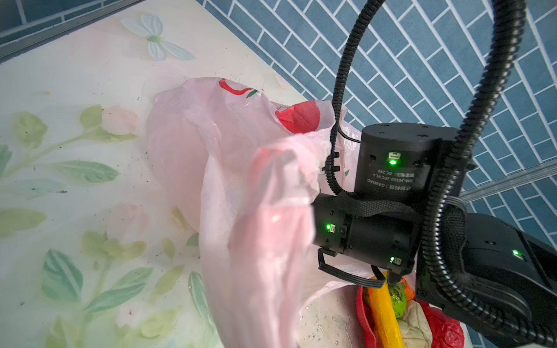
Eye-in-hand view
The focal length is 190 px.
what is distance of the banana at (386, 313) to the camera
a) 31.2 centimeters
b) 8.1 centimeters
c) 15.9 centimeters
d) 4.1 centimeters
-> a
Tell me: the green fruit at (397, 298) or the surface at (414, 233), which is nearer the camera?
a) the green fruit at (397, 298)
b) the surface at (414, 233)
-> b
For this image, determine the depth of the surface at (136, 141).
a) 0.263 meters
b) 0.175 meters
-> a
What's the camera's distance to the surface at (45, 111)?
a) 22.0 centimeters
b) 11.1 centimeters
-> a
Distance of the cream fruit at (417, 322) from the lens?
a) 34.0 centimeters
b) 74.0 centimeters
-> a
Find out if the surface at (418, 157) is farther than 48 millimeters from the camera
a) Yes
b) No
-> a
